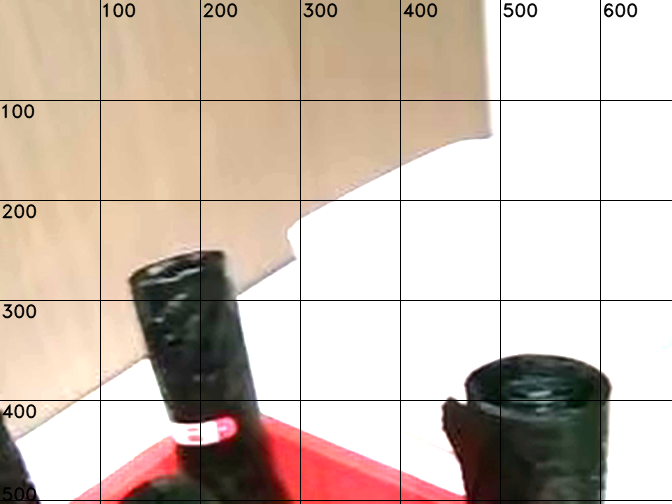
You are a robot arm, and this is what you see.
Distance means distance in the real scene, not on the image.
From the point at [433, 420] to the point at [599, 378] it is 232mm.
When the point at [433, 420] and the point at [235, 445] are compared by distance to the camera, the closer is the point at [235, 445].
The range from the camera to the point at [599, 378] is 293mm.
